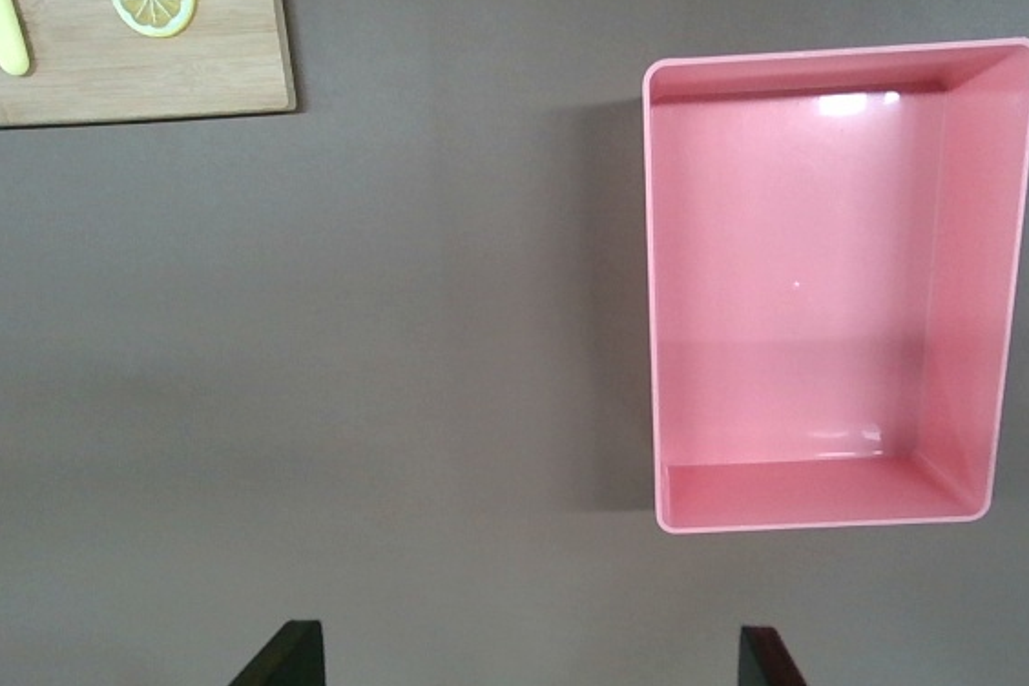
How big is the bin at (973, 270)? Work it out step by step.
Actual span ≈ 32.2 cm
Edges: (840, 51), (856, 524)
Span in the image = √((856 - 840)² + (524 - 51)²) = 473 px
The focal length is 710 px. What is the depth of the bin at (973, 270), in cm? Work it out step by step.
Distance = focal length × actual span / span in the image = 710 × 32.2 / 473 = 48.3 cm
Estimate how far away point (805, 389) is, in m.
0.59
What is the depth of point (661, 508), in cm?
51.6
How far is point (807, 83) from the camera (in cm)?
50.0
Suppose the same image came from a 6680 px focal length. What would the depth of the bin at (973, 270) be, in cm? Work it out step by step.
Distance = focal length × actual span / span in the image = 6680 × 32.2 / 473 = 454.7 cm
